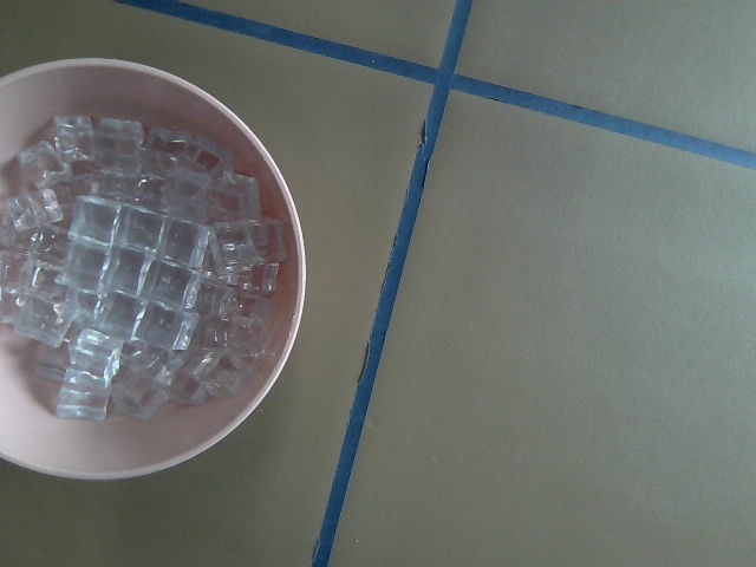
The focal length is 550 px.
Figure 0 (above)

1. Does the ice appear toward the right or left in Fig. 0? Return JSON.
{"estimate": "left"}
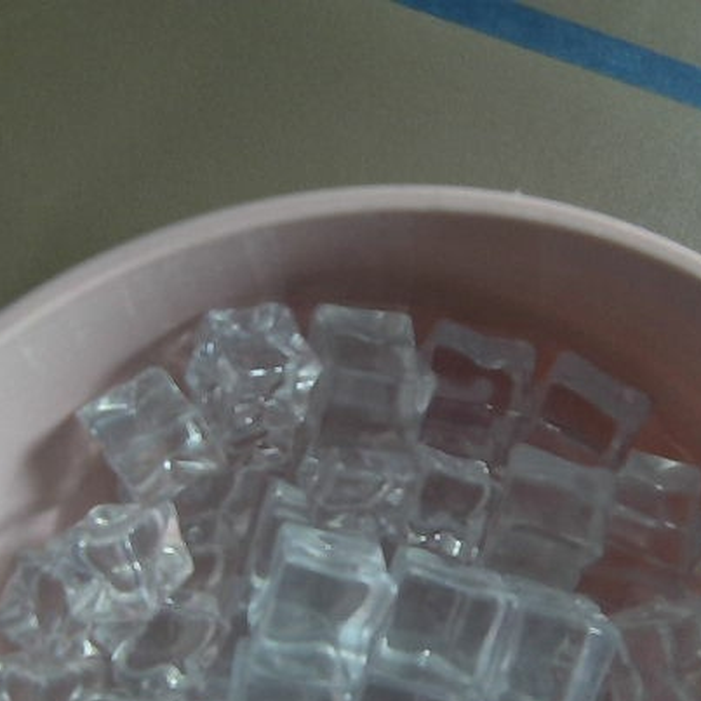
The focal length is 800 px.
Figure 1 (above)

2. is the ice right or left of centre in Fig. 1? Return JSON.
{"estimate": "left"}
